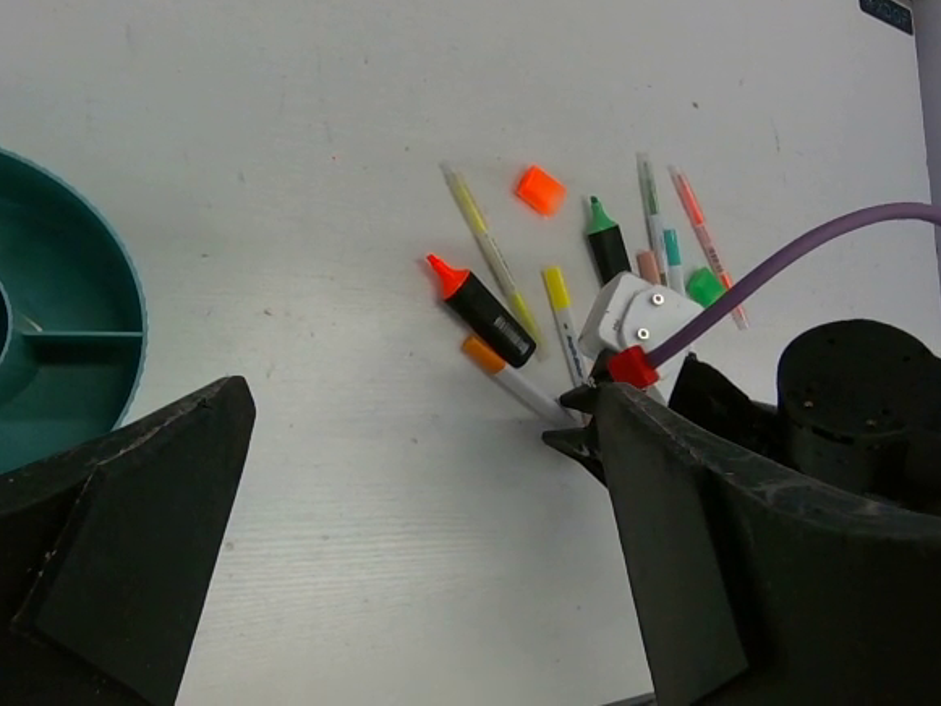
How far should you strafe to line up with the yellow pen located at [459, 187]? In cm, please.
right: 1.3
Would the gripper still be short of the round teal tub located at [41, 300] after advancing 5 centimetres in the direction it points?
Yes.
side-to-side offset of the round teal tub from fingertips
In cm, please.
left: 19.1
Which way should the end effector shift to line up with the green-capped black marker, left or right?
right
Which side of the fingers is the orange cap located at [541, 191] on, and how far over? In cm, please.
right: 7.3
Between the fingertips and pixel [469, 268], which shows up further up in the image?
Pixel [469, 268].
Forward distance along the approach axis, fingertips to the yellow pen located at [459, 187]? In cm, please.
26.8
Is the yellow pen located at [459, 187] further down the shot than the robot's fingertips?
No.
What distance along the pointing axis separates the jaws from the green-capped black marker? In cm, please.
27.5
